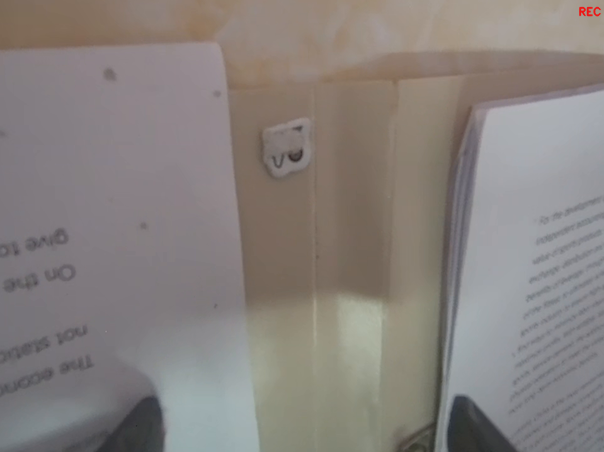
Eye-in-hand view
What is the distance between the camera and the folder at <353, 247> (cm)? Maybe 11.0 centimetres.
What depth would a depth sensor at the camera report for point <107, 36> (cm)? Close to 7.3 centimetres.
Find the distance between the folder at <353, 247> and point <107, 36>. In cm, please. It comes to 7.1 centimetres.
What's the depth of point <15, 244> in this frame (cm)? 7.7 centimetres.
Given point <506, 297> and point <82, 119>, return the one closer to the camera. Point <82, 119> is closest.
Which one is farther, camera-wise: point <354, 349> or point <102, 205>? Point <354, 349> is further.
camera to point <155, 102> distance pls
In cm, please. About 8.0 centimetres from the camera.
